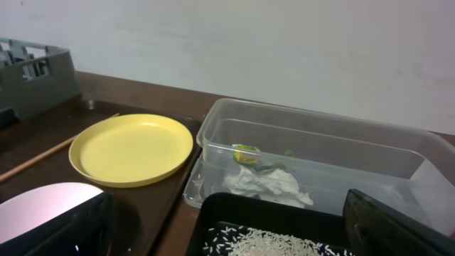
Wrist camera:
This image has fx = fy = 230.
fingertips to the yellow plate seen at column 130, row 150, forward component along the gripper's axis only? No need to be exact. 26 centimeters
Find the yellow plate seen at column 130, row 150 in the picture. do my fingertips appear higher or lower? lower
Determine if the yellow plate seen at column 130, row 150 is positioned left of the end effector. yep
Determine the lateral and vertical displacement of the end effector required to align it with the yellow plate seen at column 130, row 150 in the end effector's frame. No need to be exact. 16 centimeters to the left / 12 centimeters down
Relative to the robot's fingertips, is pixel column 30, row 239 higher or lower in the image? lower
